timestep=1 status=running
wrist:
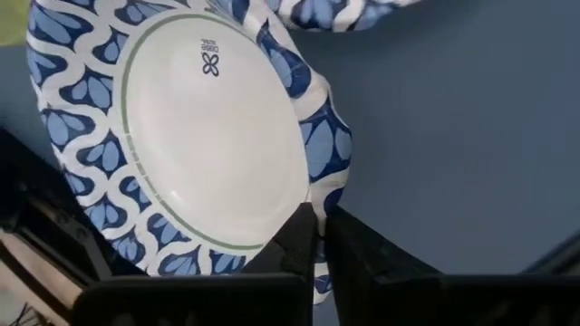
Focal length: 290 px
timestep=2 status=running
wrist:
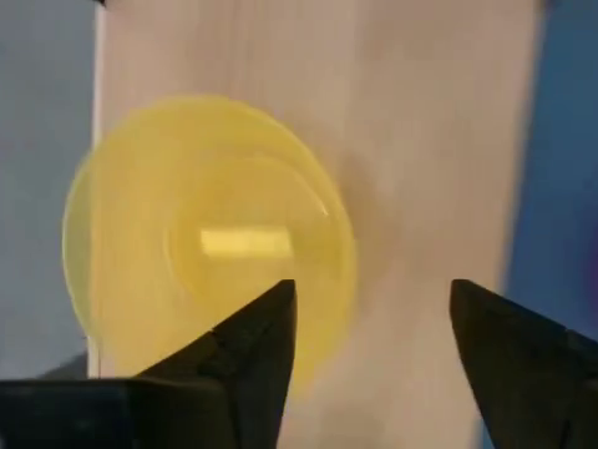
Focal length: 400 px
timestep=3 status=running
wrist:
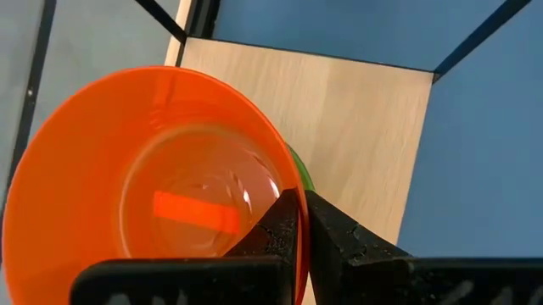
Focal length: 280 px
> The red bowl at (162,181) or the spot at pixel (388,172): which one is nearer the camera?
The red bowl at (162,181) is nearer.
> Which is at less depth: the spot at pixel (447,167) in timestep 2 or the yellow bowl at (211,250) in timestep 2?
The spot at pixel (447,167) in timestep 2 is closer to the camera.
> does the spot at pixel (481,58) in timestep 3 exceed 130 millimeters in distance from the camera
yes
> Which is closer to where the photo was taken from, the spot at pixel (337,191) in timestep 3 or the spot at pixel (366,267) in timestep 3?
The spot at pixel (366,267) in timestep 3 is the nearer one.
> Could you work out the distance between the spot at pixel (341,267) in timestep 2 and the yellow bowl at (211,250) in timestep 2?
Straight line: 68 millimeters.
